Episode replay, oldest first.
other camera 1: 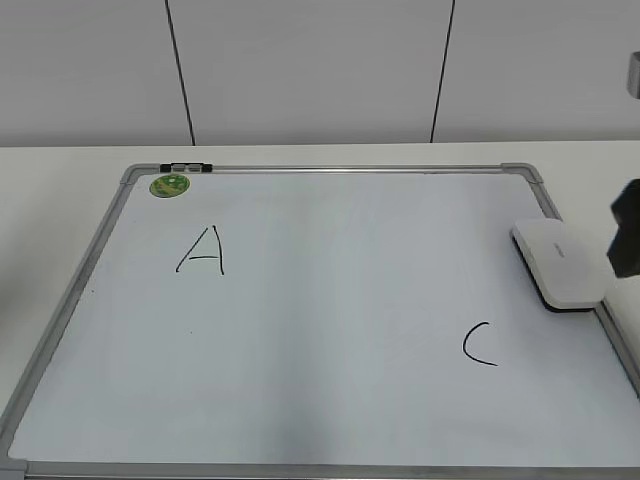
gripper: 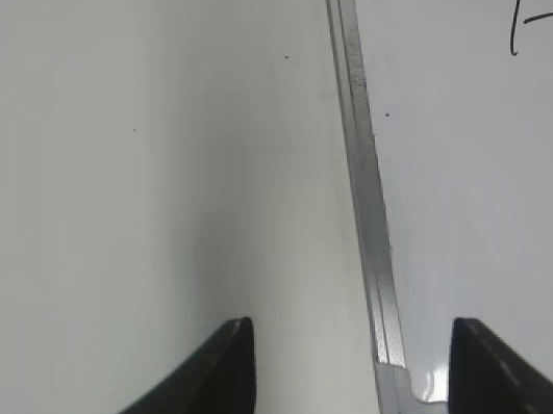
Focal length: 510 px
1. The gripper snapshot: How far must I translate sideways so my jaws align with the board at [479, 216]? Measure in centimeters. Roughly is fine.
right by 9
